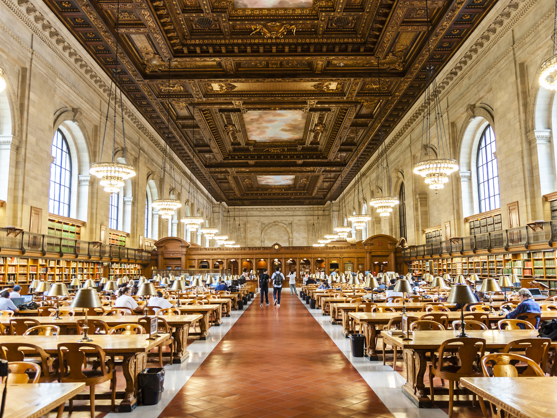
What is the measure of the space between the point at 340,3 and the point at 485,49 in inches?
252

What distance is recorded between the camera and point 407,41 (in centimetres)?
1414

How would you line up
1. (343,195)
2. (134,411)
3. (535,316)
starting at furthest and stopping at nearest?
(343,195) → (535,316) → (134,411)

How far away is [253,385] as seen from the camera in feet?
18.9

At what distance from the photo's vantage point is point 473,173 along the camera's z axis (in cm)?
1878

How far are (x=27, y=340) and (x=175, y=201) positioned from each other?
13.9 metres

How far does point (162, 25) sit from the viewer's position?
13.1 meters

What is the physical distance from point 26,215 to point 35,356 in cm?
990

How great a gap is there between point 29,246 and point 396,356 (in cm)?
1149

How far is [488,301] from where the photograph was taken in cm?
1066

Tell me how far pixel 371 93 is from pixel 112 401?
15492 millimetres

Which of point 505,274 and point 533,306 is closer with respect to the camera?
point 533,306

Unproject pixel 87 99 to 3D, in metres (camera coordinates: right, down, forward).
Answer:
(-7.32, -4.18, 17.60)

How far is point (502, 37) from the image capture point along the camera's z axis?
47.6ft

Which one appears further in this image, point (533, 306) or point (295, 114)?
point (295, 114)

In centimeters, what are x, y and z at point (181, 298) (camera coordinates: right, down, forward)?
(-265, 244, 1252)

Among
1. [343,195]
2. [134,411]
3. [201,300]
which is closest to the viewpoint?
[134,411]

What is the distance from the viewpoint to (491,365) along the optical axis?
416 centimetres

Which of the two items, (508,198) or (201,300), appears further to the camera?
(508,198)

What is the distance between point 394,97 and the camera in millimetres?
18385

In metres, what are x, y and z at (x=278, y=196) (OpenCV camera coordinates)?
(0.02, -1.20, 42.60)

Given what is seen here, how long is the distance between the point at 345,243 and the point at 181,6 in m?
26.4

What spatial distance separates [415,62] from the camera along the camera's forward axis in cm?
1525
